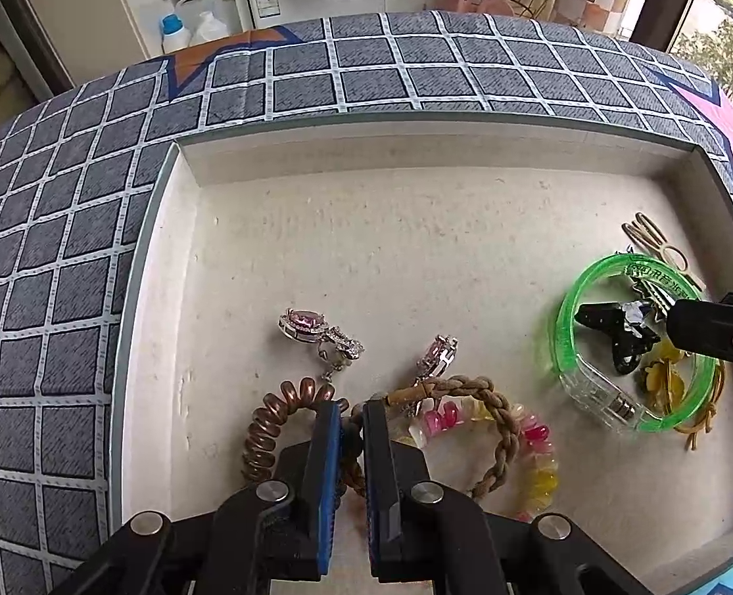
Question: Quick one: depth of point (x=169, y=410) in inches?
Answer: It's about 5.7 inches away.

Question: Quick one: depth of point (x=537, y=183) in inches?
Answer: It's about 7.5 inches away.

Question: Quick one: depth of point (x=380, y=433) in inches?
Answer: It's about 3.9 inches away.

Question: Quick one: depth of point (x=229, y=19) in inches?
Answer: It's about 40.5 inches away.

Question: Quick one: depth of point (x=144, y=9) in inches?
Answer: It's about 30.2 inches away.

